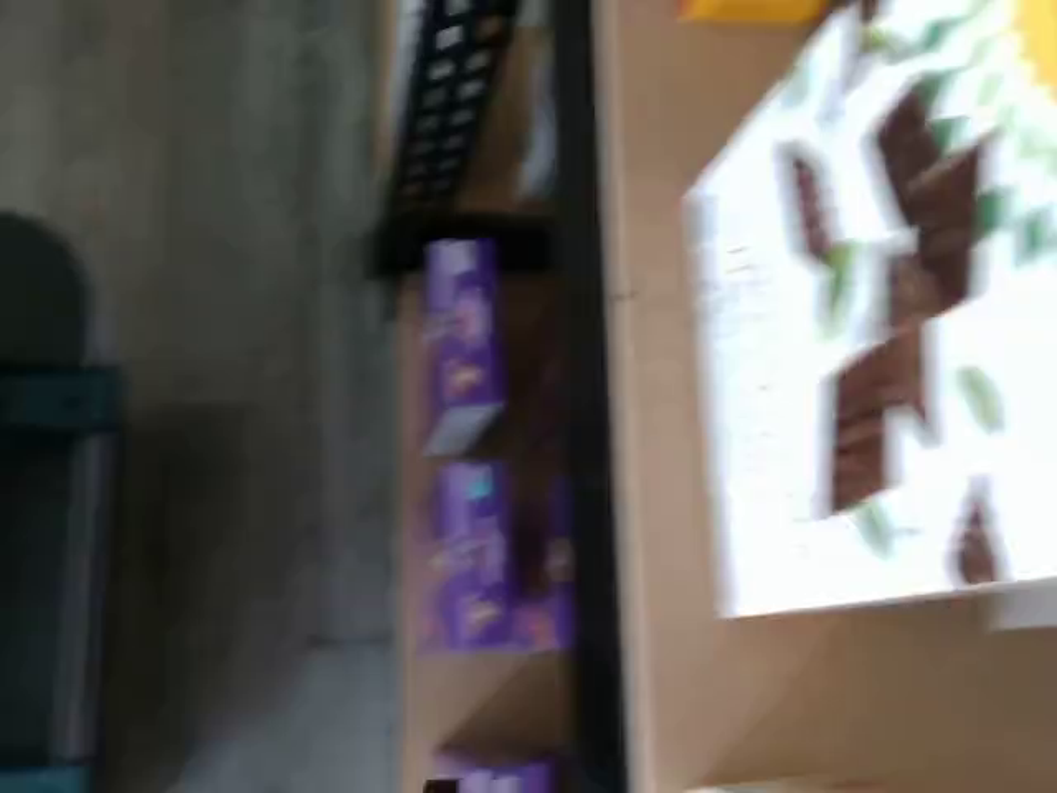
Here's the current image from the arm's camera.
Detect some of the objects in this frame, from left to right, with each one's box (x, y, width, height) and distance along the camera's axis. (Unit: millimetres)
- black plastic basket: [388, 0, 132, 215]; 684 mm
- purple box: [424, 240, 81, 216]; 787 mm
- purple box: [424, 463, 90, 188]; 744 mm
- purple box: [514, 477, 61, 176]; 840 mm
- white printed box: [685, 0, 372, 616]; 230 mm

